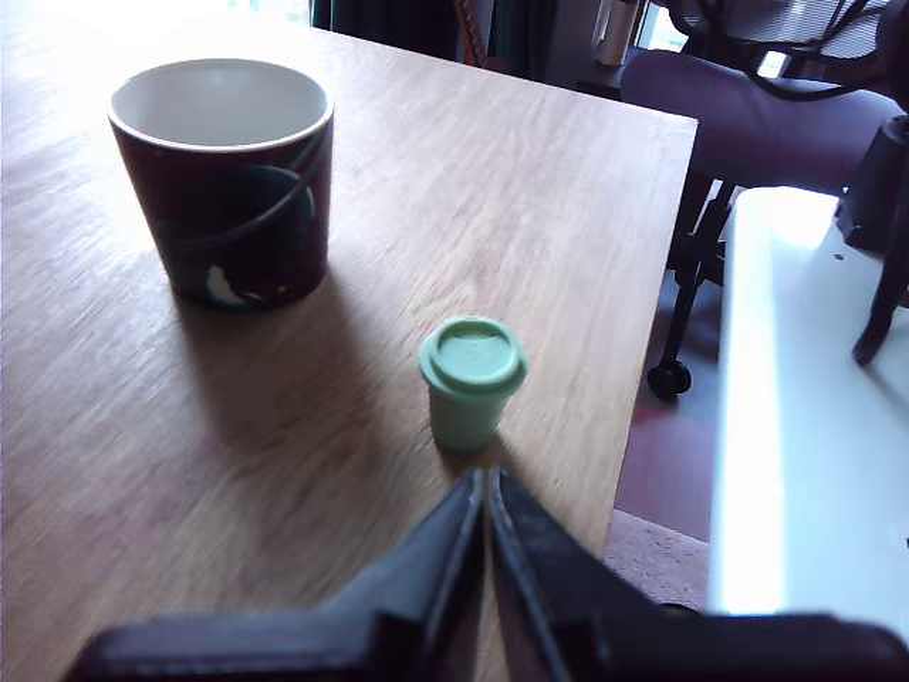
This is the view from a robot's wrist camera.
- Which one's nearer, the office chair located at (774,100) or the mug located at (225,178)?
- The mug is nearer.
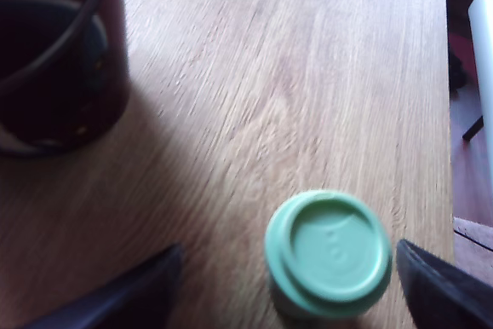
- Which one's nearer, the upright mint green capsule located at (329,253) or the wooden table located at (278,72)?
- The upright mint green capsule is nearer.
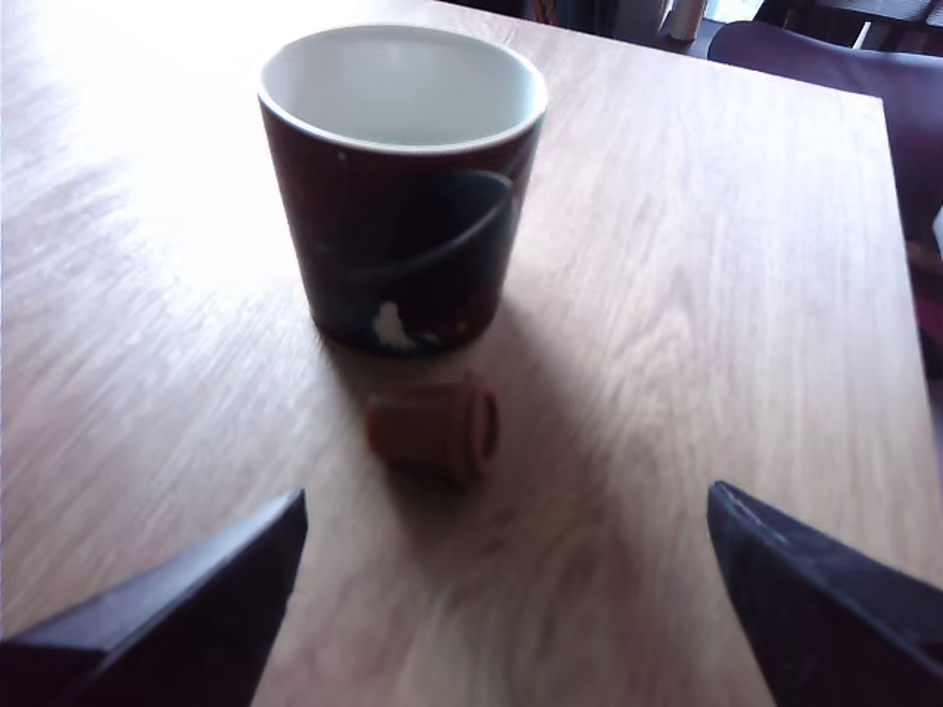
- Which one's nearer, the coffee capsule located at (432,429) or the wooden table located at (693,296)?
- The coffee capsule is nearer.
